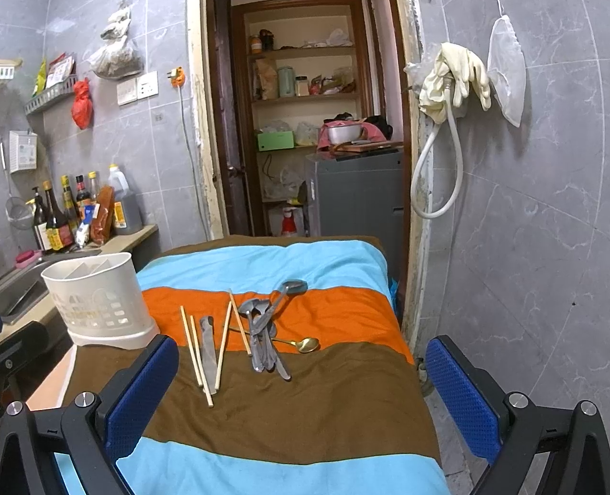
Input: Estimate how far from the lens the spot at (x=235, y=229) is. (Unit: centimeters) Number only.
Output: 112.4
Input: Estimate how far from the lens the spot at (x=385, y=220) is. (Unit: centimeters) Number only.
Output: 136.1
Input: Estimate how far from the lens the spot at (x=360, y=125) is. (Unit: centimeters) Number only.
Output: 148.1
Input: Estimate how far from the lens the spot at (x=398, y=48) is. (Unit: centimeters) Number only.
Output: 84.2
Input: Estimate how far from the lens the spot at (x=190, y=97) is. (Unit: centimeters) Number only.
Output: 81.7
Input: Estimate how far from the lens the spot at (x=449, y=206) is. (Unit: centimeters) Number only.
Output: 84.8
